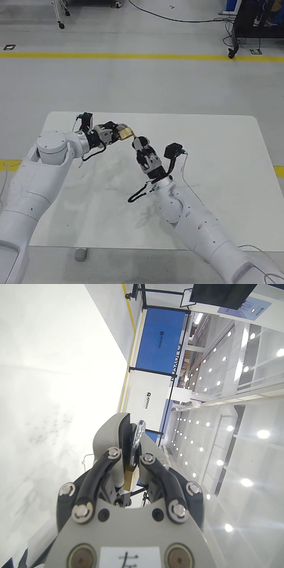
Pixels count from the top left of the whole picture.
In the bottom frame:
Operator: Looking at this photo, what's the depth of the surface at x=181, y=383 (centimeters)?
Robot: 699.3cm
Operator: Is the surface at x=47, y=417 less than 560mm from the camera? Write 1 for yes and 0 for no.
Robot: 1
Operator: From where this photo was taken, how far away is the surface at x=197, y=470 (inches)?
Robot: 253.6in
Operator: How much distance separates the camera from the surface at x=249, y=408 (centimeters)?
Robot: 419.8cm
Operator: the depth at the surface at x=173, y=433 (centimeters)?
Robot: 815.9cm
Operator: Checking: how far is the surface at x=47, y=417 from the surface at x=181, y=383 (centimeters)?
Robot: 748.8cm
